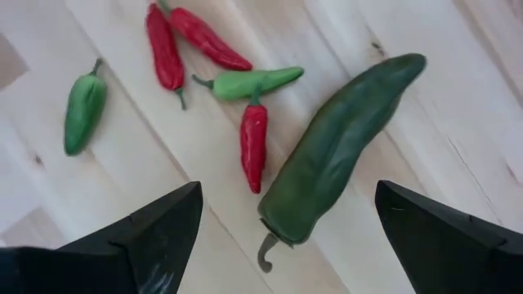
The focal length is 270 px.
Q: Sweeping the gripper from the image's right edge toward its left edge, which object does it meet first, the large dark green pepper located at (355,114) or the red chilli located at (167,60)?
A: the large dark green pepper
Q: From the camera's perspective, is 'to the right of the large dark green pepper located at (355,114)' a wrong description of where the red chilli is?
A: yes
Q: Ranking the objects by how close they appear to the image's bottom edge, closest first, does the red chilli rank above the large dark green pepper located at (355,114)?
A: no
